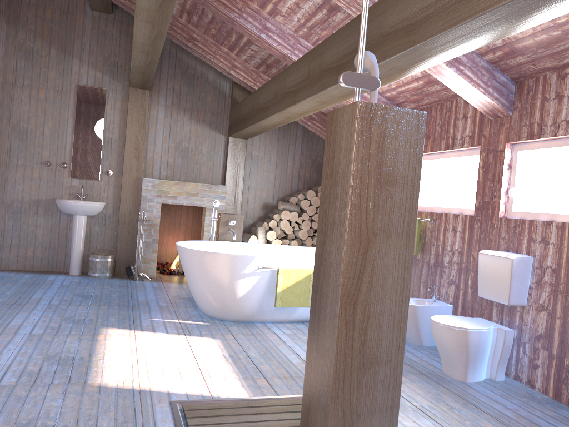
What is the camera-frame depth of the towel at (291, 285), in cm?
445.0
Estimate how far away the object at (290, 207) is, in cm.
689.0
